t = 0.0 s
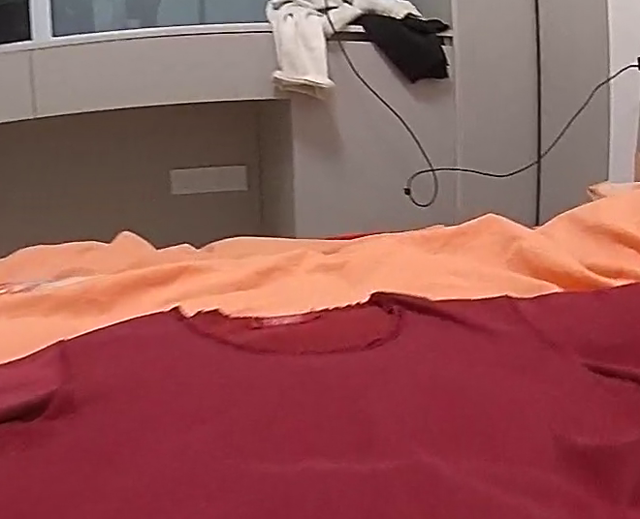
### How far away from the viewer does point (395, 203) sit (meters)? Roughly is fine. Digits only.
2.1

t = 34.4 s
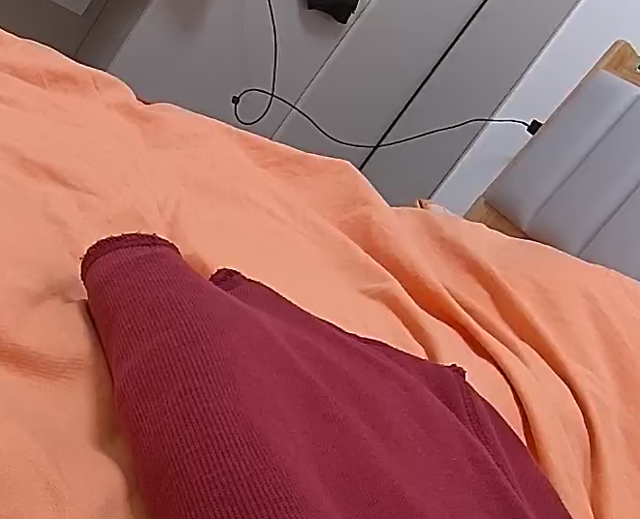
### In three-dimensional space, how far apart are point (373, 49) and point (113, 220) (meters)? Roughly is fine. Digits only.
1.7

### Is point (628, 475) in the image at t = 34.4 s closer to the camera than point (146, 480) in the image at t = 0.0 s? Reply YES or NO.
NO.

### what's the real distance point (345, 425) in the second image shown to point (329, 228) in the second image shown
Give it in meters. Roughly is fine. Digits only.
0.4

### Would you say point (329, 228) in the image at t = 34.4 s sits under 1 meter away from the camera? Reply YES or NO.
YES.

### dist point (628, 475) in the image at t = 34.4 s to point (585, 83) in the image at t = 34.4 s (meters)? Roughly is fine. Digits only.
1.3

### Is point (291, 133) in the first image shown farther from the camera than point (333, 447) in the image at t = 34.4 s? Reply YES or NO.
YES.

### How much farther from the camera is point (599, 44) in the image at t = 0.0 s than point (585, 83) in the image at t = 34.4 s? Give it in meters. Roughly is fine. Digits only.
0.5

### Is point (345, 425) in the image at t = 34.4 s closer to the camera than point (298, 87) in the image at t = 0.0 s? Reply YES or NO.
YES.

